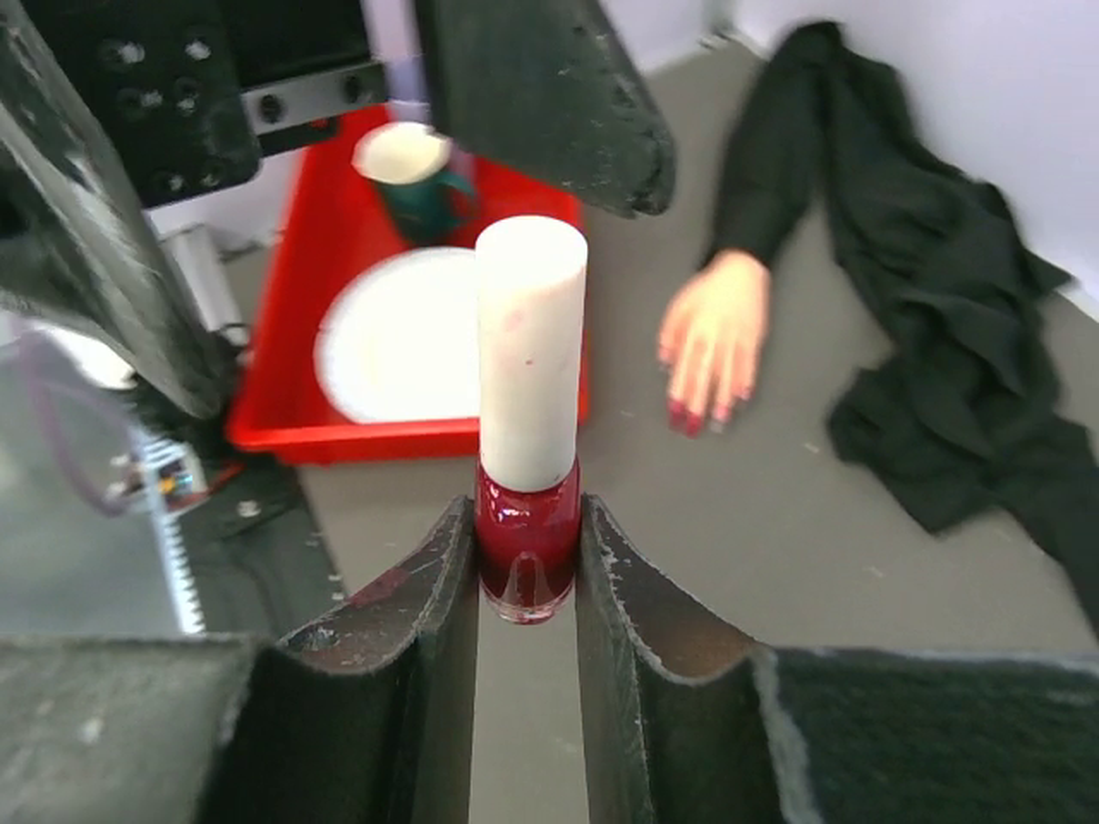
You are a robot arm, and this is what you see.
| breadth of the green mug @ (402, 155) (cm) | 8.3 |
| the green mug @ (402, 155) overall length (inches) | 4.6 |
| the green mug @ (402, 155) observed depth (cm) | 65.1 |
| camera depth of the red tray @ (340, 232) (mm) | 753 |
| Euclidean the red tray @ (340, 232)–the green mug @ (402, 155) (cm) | 14.5 |
